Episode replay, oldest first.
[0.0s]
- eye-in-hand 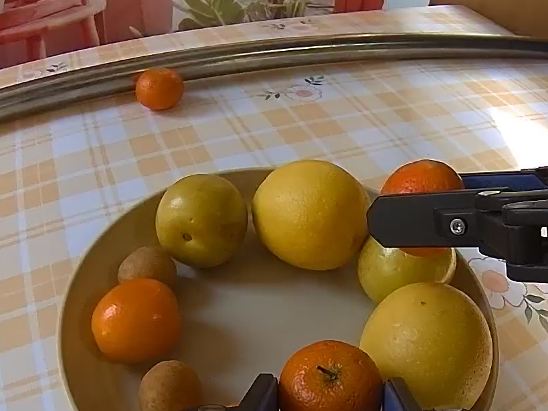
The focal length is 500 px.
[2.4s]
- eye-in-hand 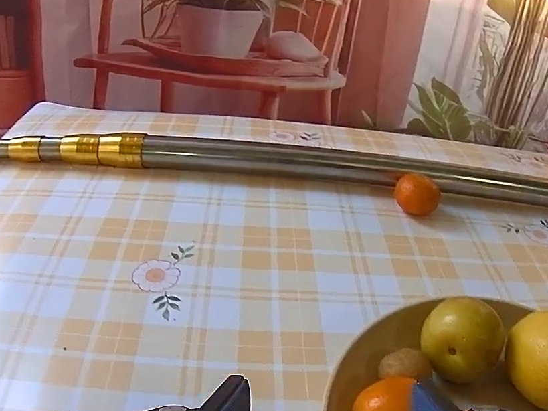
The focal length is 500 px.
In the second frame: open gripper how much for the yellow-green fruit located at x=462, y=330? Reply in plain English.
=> The breadth of the yellow-green fruit located at x=462, y=330 is about 4.5 cm.
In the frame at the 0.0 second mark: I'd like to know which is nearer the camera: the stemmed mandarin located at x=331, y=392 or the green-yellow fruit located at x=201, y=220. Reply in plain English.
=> Of the stemmed mandarin located at x=331, y=392 and the green-yellow fruit located at x=201, y=220, the shallower in depth is the stemmed mandarin.
